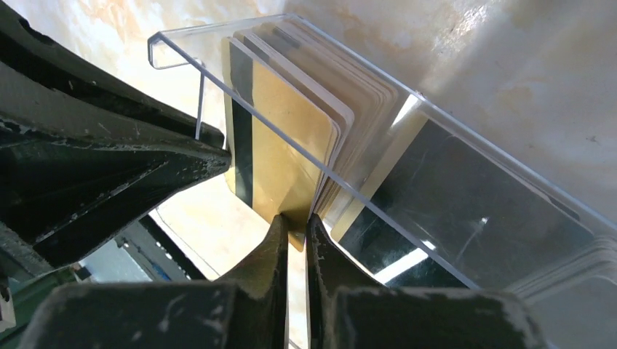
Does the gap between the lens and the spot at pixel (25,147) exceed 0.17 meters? No
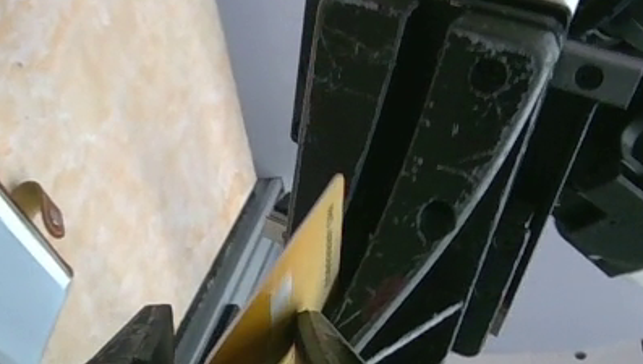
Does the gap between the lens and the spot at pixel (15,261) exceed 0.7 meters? No
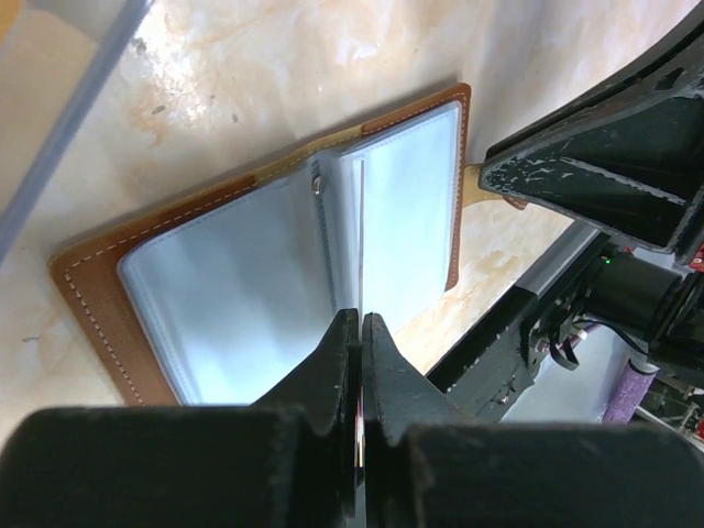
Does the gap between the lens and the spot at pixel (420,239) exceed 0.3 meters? No
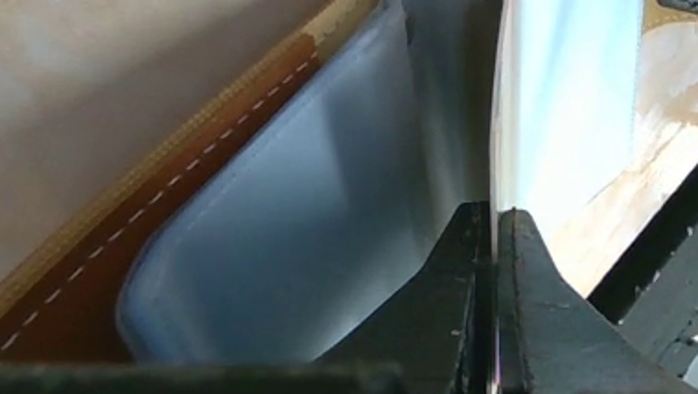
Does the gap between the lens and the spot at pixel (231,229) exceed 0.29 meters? No
